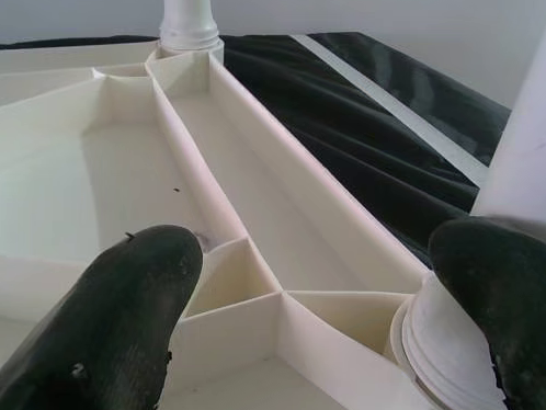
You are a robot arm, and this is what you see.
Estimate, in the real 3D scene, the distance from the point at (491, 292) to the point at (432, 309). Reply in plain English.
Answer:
The distance from the point at (491, 292) to the point at (432, 309) is 26 mm.
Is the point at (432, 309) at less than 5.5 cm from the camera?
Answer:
Nope.
